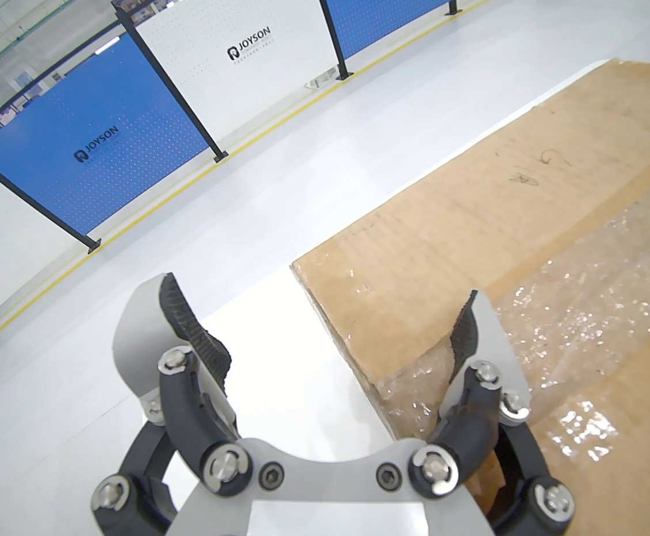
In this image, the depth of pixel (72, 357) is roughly 5 feet.
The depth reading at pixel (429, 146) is 5 feet.
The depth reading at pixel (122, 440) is 4 feet.
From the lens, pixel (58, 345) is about 6 feet away.
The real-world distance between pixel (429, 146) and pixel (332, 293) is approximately 6 feet.
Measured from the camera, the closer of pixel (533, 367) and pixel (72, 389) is pixel (533, 367).
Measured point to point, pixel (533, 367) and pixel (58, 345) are 8 feet apart.
